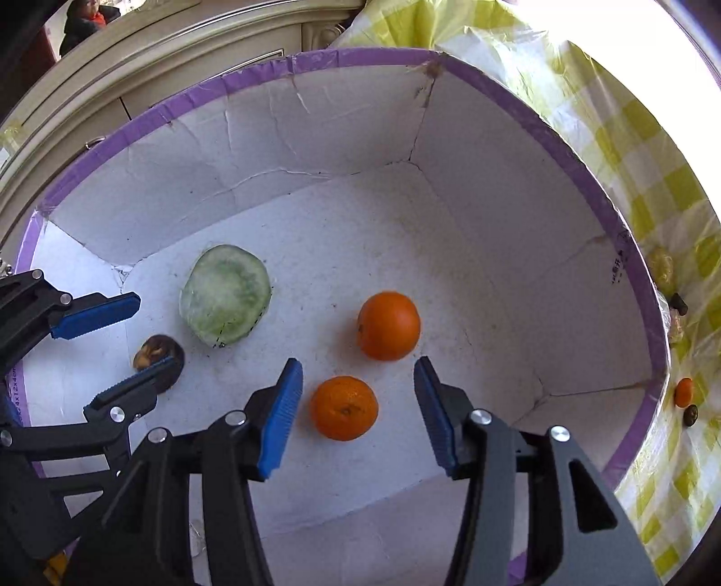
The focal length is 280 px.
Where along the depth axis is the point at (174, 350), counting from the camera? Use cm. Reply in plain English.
Close to 15.6 cm.
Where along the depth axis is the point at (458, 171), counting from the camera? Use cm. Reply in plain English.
Close to 18.9 cm.
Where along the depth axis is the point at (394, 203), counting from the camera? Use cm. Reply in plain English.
Close to 21.8 cm.
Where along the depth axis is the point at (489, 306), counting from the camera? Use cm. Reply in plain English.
Close to 19.4 cm.
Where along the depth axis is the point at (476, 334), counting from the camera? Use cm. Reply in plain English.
Close to 18.7 cm.
